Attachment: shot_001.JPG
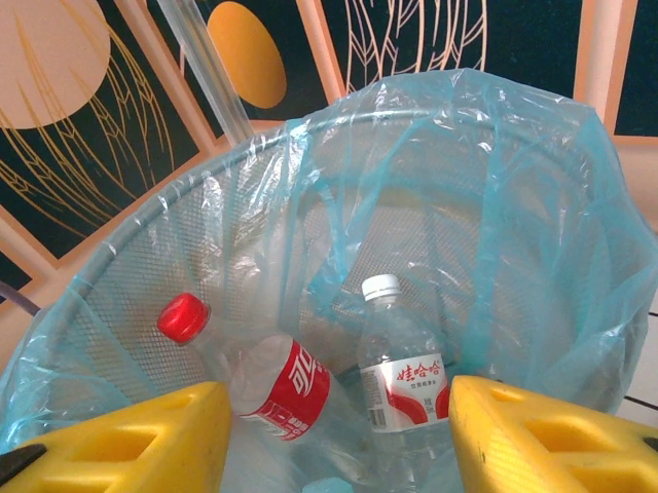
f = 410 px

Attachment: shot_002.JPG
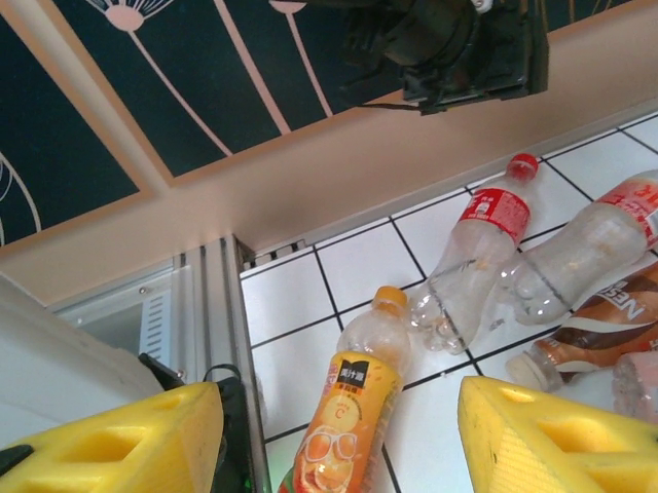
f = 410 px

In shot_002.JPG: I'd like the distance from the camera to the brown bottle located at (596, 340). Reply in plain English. Looks like 298 millimetres.
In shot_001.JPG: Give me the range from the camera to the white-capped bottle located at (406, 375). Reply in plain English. I'd estimate 301 millimetres.
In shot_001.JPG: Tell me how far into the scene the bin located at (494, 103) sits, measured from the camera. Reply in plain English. 204 millimetres or so.
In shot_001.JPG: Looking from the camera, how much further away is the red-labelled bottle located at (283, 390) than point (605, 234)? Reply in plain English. About 135 millimetres further away.
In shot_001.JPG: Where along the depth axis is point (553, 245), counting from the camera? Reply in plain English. That's 189 millimetres.
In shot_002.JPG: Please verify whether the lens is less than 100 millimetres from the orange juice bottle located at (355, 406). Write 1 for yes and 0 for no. 0
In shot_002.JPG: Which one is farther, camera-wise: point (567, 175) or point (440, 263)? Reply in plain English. Point (567, 175) is deeper.
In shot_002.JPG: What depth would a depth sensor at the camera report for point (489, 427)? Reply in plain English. About 75 millimetres from the camera.
